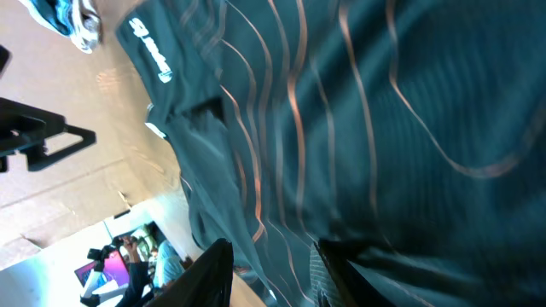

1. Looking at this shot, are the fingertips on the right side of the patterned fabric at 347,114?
no
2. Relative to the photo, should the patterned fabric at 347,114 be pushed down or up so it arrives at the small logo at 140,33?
up
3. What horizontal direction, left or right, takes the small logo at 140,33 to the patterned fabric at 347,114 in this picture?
right
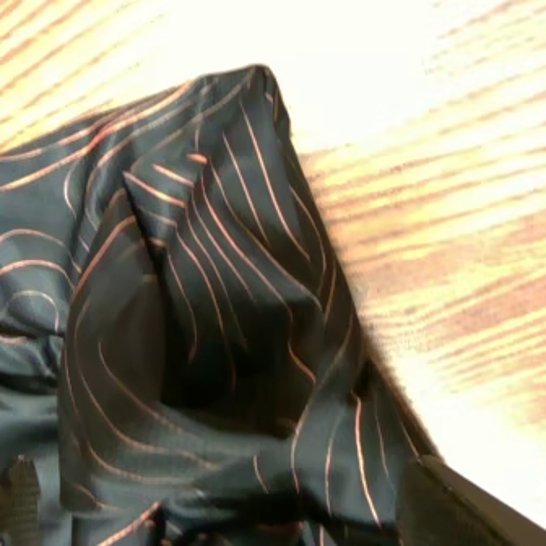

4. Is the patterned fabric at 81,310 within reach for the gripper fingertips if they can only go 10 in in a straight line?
yes
